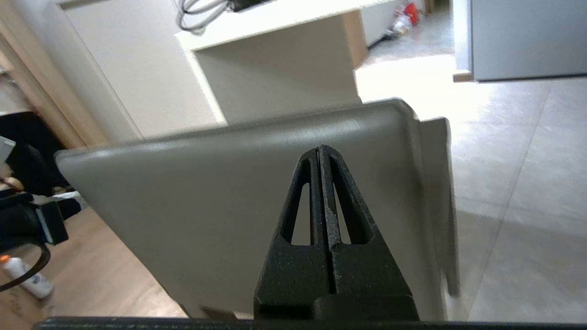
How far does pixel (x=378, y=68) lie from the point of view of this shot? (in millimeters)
Approximately 2770 millimeters
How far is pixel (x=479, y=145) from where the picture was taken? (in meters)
Approximately 1.395 meters
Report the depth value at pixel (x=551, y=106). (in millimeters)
Approximately 1472 millimeters
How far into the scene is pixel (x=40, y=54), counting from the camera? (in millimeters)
Approximately 1478 millimeters
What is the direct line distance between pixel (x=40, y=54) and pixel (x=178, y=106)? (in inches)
Approximately 26.7 inches
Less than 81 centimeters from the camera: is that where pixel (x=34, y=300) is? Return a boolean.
False
